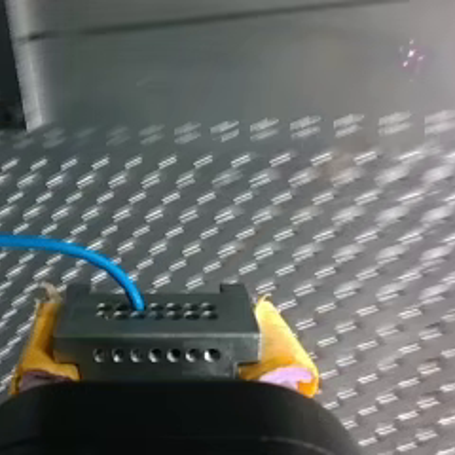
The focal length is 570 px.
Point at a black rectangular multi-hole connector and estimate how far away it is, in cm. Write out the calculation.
Location: (190, 338)
Edges: (55, 332), (258, 332)
Size in the image = 258 − 55 = 203 px
True size ≈ 3.9 cm
Distance from the camera = focal length × true size / size in the image = 570 × 3.9 / 203 = 11.0 cm
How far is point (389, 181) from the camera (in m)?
0.28
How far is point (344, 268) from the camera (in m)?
0.29
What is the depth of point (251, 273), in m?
0.31
